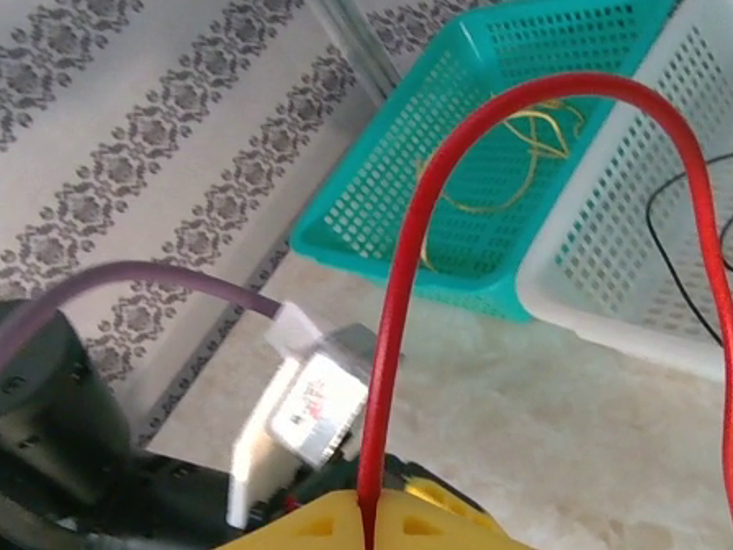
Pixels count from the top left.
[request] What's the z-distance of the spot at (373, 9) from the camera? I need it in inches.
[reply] about 33.9 inches
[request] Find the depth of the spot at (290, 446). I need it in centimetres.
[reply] about 21.7 centimetres
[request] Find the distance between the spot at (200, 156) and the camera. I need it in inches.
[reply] about 31.3 inches
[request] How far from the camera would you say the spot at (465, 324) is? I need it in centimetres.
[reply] about 58.4 centimetres
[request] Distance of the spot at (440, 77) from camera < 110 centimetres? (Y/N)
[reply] Y
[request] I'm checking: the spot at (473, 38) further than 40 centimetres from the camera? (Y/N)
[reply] Y
